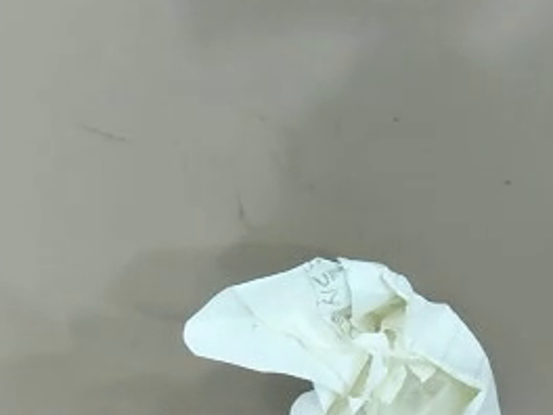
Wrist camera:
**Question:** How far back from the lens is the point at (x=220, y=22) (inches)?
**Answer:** 6 inches

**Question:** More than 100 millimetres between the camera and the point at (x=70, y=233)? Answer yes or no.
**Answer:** Yes

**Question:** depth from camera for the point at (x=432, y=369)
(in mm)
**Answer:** 145 millimetres

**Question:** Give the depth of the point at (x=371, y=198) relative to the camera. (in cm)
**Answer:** 16 centimetres

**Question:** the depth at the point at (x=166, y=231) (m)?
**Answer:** 0.17 metres

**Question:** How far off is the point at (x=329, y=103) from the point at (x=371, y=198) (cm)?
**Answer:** 2 centimetres

